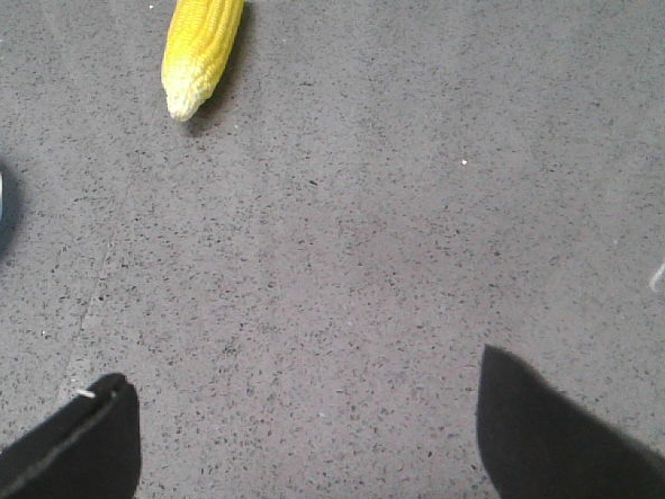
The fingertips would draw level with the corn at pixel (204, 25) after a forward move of 35.3 cm.
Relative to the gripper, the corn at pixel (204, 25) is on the left.
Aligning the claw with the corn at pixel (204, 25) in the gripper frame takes 7.8 cm to the left and 8.7 cm up.
